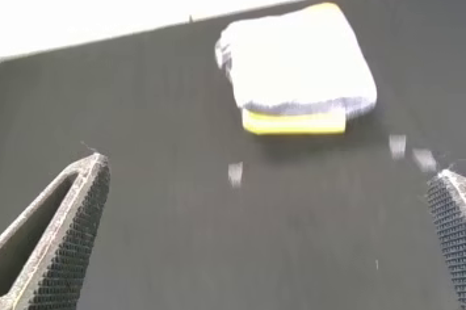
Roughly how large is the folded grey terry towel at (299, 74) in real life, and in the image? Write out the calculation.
True size ≈ 18.1 cm
Edge pixels: (233, 89), (365, 60)
Size in pixels = √((365 - 233)² + (89 - 60)²) = 135 px
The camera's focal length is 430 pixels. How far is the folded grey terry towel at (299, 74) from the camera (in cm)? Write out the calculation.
Distance = focal length × true size / size in pixels = 430 × 18.1 / 135 = 57.7 cm
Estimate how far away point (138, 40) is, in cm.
76.3
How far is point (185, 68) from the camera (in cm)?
69.3
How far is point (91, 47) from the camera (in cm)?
76.3
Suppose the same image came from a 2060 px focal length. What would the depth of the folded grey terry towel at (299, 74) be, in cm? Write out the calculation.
Distance = focal length × true size / size in pixels = 2060 × 18.1 / 135 = 276.2 cm
